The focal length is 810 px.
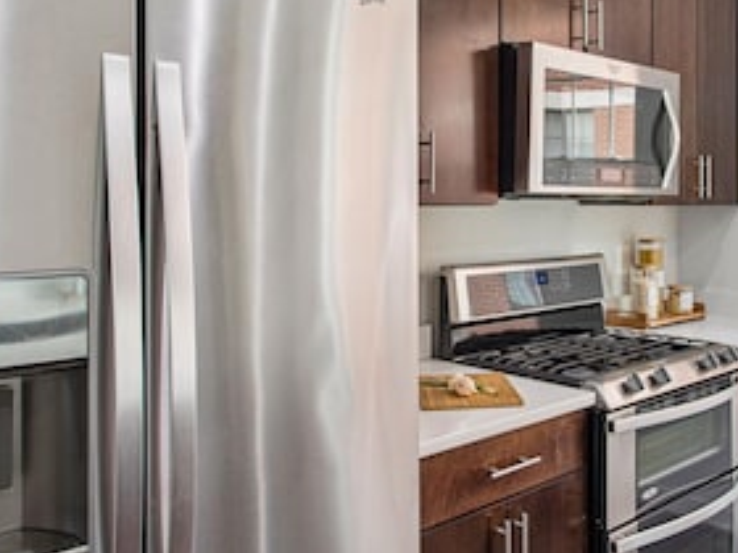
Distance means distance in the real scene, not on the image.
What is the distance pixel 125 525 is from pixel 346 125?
0.66 metres

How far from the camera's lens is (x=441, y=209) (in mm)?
2469

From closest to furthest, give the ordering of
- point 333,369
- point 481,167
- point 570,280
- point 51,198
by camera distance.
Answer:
point 51,198 < point 333,369 < point 481,167 < point 570,280

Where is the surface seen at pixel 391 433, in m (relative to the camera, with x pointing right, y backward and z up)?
(0.05, -1.46, -0.27)

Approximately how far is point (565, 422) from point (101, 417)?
1.11 m

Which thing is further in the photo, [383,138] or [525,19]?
[525,19]

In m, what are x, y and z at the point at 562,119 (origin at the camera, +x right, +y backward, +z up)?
(0.54, -2.19, 0.44)

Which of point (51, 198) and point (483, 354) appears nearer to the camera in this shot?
point (51, 198)

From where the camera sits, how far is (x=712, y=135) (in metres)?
2.86

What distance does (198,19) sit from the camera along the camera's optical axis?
3.94 feet

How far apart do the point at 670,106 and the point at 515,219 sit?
2.11ft

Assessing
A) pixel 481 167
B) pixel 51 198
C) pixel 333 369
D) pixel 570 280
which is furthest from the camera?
pixel 570 280

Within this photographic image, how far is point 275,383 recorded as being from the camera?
130 cm

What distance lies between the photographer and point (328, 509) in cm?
138

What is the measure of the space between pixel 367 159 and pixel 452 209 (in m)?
1.13

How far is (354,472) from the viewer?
1414 mm

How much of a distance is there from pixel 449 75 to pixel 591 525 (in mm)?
1182

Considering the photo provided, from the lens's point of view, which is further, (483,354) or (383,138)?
(483,354)

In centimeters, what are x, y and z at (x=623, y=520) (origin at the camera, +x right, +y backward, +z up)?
(64, -198, -60)

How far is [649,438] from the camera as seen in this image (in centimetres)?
205

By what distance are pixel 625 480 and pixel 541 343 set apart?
2.07 feet

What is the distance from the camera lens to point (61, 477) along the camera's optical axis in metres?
1.18

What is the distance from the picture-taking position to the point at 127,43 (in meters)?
1.15
